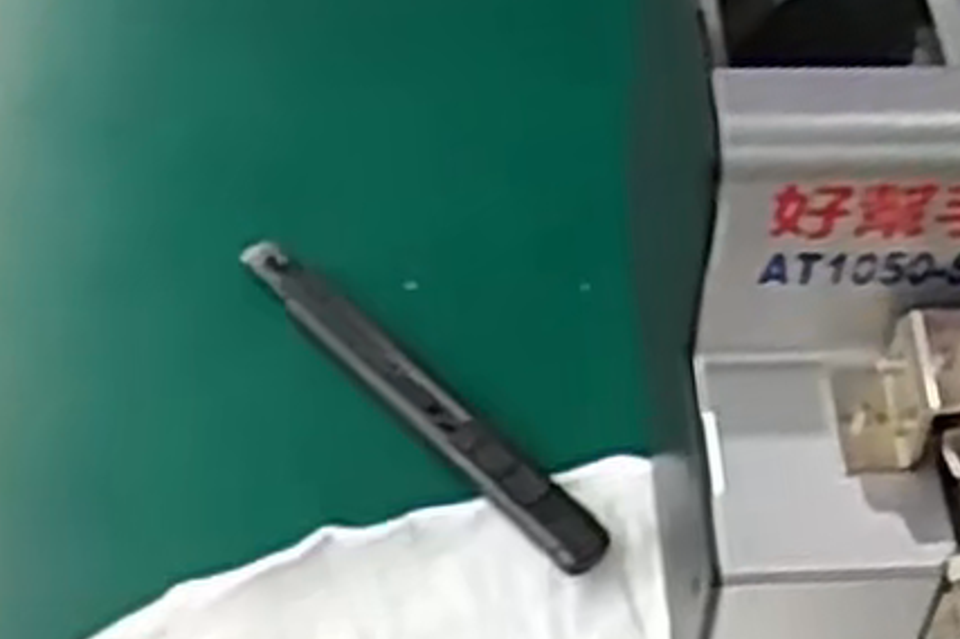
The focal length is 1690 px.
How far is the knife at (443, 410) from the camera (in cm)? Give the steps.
Edges: (252, 244), (599, 561)
Physical size parallel to the image plane ≈ 12.6 cm
Size in pixels = √((599 - 252)² + (561 - 244)²) = 470 px
Distance from the camera = focal length · physical size / size in pixels = 1690 · 12.6 / 470 = 45.3 cm
